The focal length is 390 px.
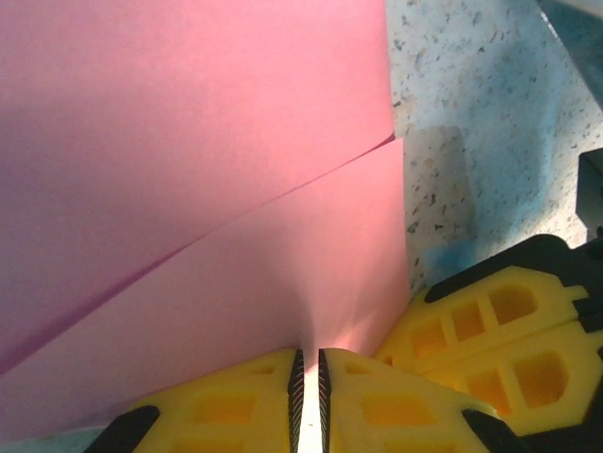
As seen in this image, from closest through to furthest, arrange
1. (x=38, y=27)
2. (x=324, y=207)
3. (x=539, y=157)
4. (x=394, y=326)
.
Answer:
(x=38, y=27) → (x=324, y=207) → (x=394, y=326) → (x=539, y=157)

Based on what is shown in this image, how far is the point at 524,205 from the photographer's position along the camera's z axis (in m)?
0.143

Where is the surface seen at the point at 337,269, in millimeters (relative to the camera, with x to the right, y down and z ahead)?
(8, 10, 90)

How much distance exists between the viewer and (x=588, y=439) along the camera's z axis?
0.068m

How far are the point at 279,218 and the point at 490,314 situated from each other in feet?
0.196

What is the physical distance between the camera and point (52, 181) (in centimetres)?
5.3

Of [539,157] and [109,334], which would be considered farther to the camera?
[539,157]

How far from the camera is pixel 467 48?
9.6 centimetres

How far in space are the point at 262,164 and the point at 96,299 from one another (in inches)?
1.40

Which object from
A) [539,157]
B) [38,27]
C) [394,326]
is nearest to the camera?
[38,27]

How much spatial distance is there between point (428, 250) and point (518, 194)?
0.051 m

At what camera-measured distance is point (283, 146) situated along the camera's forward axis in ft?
0.237

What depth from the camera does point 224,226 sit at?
0.229 ft

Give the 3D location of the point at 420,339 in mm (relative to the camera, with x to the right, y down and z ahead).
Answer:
(33, 31, 107)

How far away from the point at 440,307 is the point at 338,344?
3.1cm

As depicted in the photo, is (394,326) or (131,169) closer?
(131,169)

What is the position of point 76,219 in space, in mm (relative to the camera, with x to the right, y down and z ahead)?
(-33, -1, 56)

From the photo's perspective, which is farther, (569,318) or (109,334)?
(569,318)

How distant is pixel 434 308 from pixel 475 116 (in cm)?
5.5

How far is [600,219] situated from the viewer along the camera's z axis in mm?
108

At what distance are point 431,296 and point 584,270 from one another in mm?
38

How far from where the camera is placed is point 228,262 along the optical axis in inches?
2.82

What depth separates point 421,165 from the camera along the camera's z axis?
0.325ft
